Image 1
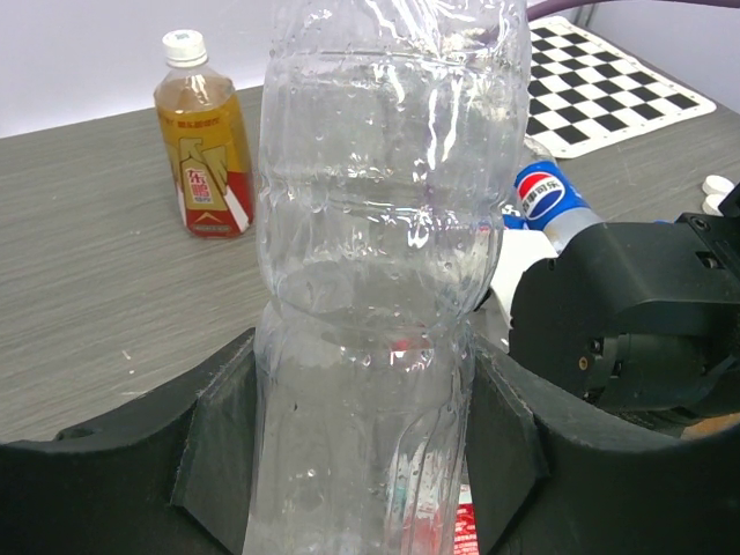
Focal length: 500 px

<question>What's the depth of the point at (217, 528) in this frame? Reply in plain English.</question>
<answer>Around 97 mm.</answer>
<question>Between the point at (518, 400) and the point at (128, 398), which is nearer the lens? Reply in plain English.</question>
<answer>Pretty sure it's the point at (518, 400).</answer>
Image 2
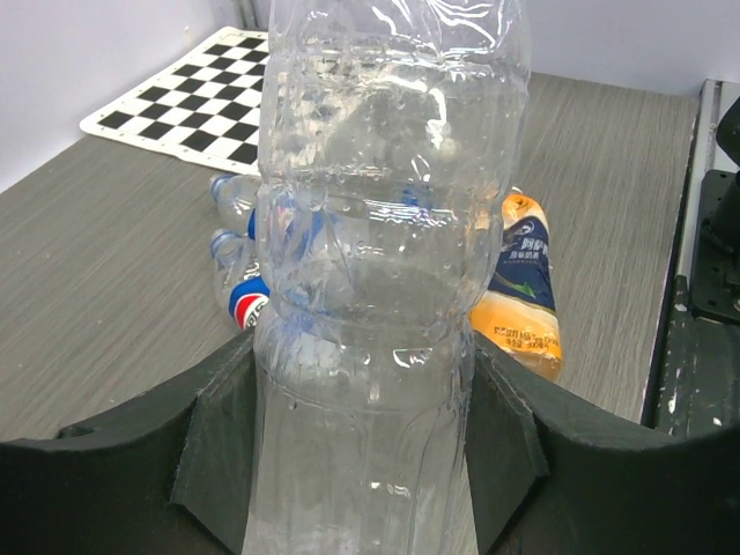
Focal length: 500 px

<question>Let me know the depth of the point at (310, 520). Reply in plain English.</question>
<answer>Maybe 113 mm.</answer>
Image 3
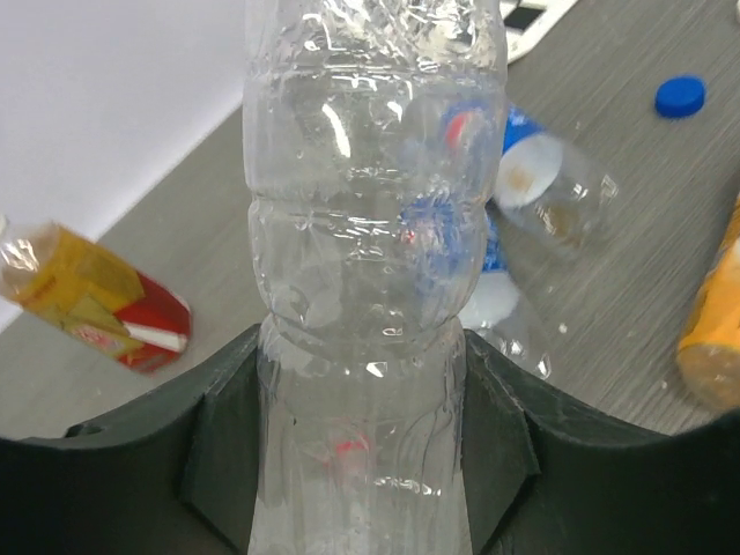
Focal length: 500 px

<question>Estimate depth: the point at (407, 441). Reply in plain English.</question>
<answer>118 mm, roughly.</answer>
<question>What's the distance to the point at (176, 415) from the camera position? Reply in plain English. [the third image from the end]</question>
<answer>About 81 mm.</answer>
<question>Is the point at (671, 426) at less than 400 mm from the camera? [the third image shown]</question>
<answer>yes</answer>
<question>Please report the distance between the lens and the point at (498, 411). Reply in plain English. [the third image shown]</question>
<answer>Somewhere near 92 mm.</answer>
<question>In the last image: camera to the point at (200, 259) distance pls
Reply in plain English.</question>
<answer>Its depth is about 505 mm.</answer>
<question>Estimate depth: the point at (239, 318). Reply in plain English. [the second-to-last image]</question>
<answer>Approximately 382 mm.</answer>
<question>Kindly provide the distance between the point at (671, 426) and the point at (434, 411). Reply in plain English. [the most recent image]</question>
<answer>approx 201 mm</answer>
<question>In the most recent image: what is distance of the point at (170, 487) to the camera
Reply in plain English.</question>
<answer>72 mm, roughly.</answer>
